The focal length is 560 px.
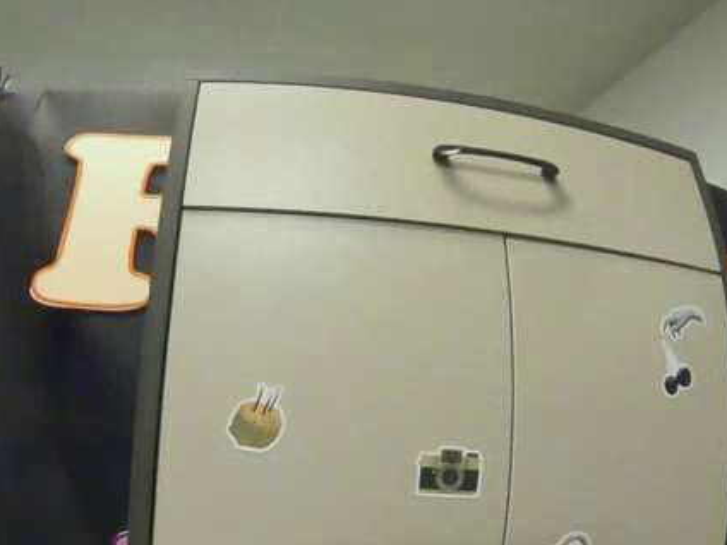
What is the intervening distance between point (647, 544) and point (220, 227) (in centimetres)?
43.0

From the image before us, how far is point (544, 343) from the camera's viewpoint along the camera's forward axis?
0.39 metres

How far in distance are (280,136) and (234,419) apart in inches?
10.23

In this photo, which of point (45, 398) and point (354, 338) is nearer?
point (354, 338)

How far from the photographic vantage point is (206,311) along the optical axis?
1.153 ft

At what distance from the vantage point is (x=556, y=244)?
43.1 centimetres

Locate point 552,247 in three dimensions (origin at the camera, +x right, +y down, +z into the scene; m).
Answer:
(0.154, -0.028, 0.428)

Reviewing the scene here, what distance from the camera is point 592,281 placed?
0.42 meters

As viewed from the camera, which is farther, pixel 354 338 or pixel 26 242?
pixel 26 242

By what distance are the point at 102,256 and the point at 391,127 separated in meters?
0.45

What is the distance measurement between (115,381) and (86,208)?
290mm

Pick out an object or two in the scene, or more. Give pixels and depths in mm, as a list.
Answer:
- grey shoe cabinet (429, 525): 315 mm
- dark handle (498, 158): 450 mm

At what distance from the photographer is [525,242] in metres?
0.42

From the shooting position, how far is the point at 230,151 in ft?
1.39

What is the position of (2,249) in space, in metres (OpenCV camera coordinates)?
(-0.515, -0.061, 0.675)

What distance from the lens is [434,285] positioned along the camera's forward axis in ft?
1.28

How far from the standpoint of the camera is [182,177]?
0.41 metres

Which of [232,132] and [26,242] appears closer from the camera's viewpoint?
[232,132]
